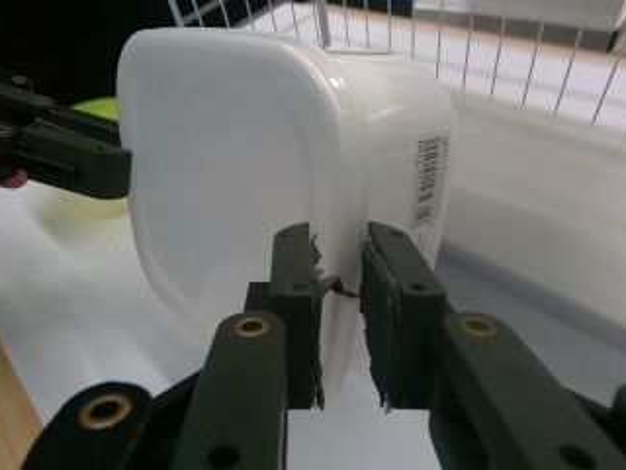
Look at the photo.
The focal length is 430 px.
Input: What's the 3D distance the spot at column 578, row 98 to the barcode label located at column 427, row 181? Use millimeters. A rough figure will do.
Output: 275mm.
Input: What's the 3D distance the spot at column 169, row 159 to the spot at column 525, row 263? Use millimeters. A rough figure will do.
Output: 200mm.
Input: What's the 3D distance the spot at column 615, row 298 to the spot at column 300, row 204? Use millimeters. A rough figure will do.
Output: 188mm.
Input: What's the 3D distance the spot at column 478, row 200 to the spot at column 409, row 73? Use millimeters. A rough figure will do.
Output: 153mm.
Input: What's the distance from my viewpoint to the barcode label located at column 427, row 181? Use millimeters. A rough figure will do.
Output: 162mm.
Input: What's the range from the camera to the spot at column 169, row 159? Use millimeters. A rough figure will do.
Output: 182mm.
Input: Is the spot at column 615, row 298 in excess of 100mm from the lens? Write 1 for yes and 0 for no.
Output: 1
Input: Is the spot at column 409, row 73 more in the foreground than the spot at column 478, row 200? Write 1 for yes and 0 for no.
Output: 1
